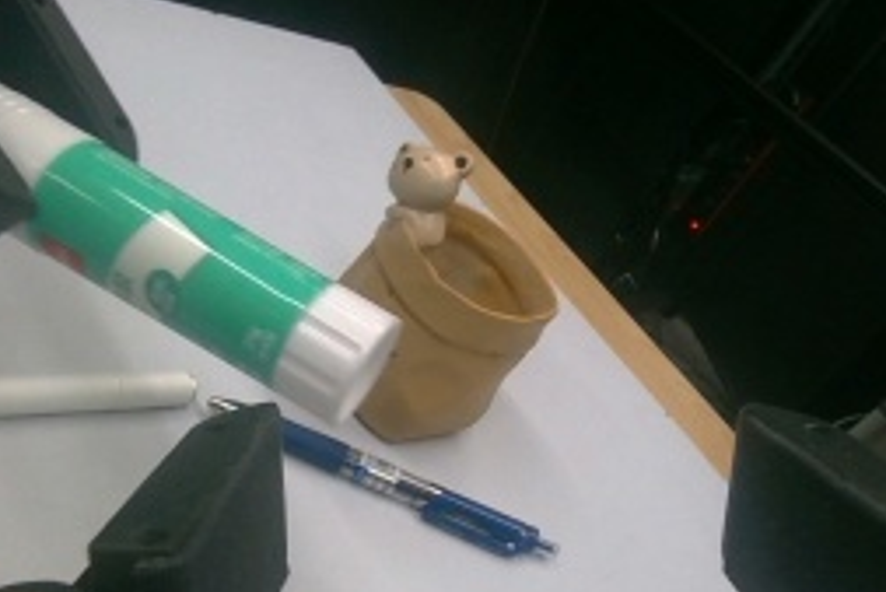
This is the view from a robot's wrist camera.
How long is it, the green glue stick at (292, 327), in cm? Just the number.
8.0
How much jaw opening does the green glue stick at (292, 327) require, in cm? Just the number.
2.3
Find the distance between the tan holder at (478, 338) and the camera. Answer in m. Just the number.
0.280
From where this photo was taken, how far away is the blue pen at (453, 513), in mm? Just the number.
297
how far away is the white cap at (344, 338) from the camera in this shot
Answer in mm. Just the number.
138
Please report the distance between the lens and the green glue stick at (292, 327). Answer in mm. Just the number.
138
